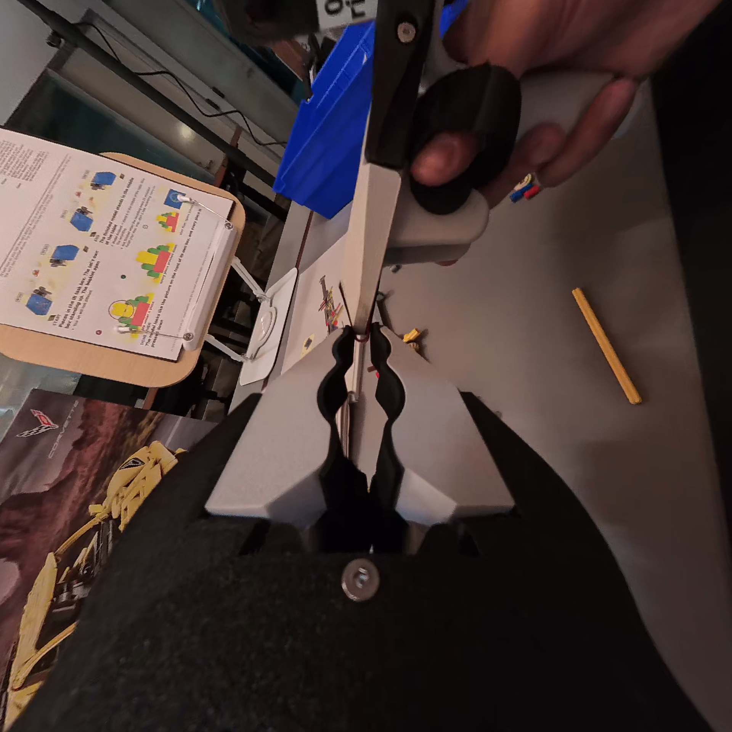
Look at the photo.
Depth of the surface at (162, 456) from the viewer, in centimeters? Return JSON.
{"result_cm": 40.8}

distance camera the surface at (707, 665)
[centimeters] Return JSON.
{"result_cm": 10.6}

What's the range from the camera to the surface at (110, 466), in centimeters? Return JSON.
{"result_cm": 36.9}

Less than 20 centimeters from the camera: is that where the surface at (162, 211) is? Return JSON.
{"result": false}

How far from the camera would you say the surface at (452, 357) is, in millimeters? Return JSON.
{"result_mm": 235}

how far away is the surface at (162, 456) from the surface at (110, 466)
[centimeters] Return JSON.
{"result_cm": 5.4}

